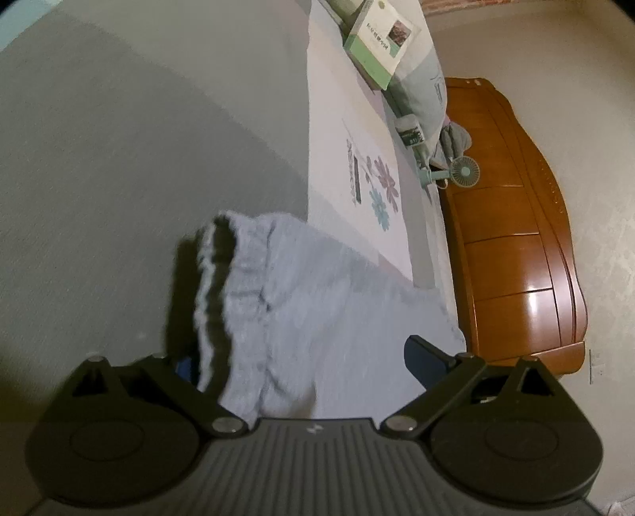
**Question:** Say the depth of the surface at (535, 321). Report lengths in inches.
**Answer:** Maybe 38.0 in.

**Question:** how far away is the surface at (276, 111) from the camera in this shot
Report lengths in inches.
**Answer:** Roughly 8.9 in.

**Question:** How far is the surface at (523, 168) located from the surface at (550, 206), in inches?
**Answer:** Close to 9.5 in.

